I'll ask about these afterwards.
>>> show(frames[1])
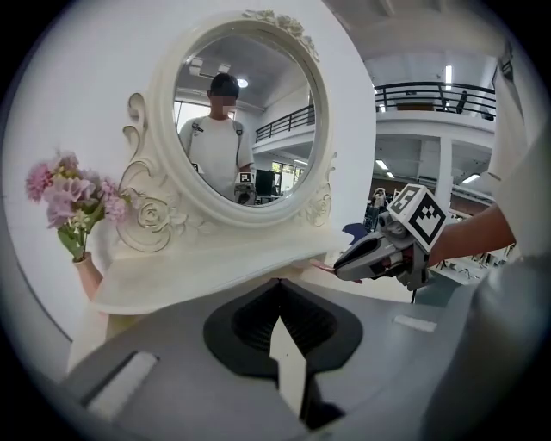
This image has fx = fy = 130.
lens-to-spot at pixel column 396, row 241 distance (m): 0.152
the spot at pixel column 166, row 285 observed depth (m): 0.164
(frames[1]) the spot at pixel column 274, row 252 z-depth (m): 0.325
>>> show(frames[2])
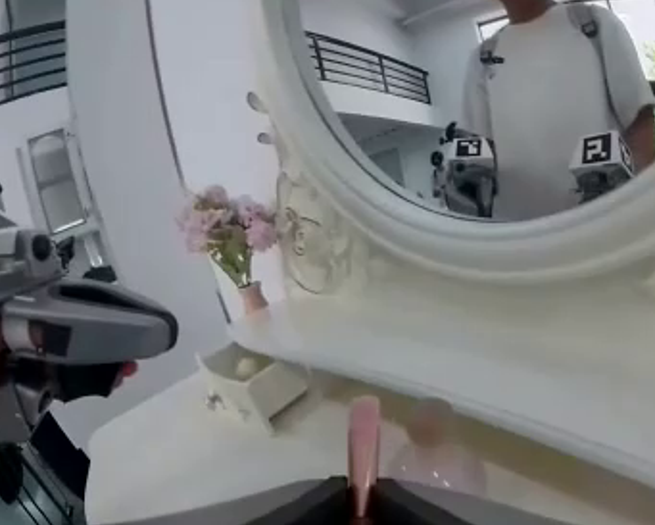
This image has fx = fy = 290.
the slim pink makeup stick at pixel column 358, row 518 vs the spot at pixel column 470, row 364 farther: spot at pixel column 470, row 364
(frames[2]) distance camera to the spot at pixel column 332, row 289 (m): 0.414
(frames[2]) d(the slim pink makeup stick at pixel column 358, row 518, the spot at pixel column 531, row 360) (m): 0.189
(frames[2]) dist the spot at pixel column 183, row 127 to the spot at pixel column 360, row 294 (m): 0.700
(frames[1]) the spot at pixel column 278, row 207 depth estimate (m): 0.376
